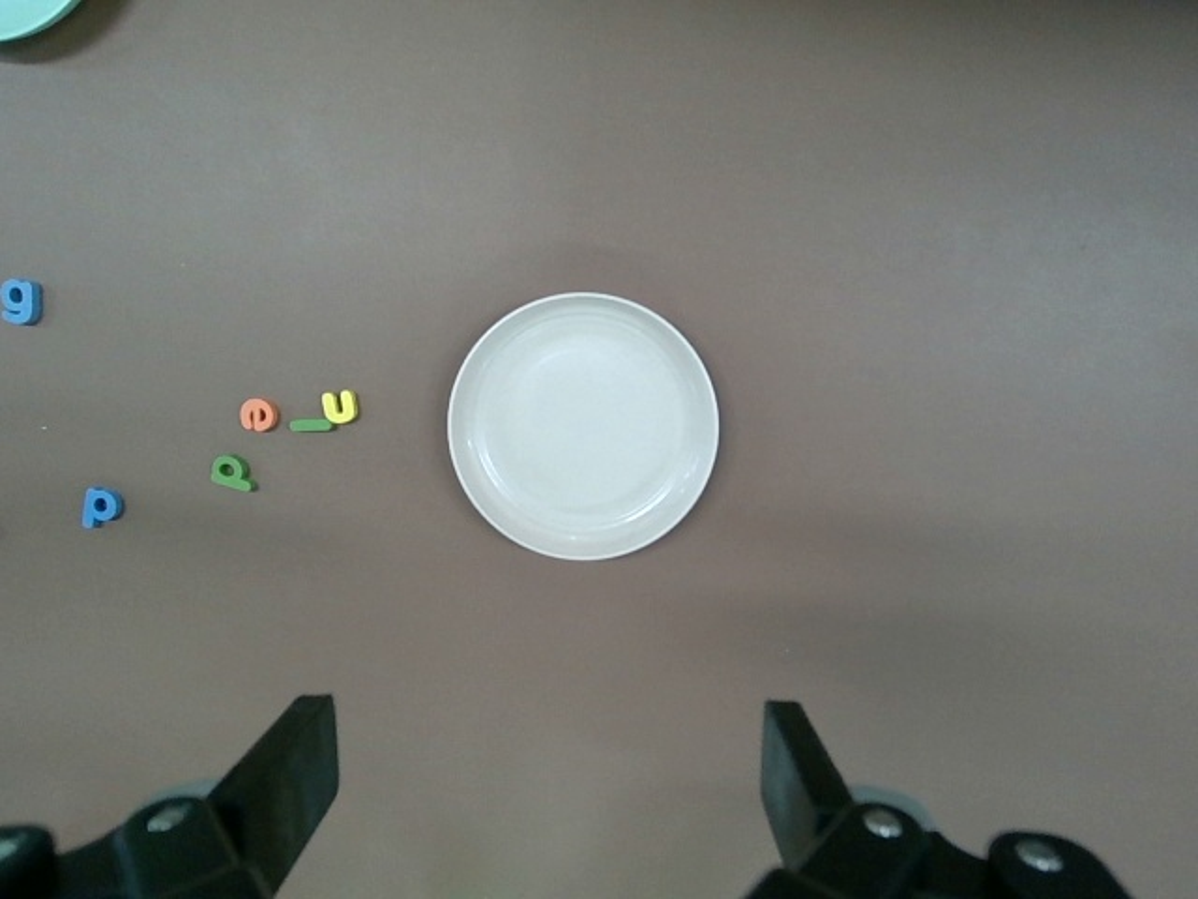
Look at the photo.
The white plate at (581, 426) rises 0.7 inches from the table.
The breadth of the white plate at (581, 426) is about 7.8 inches.
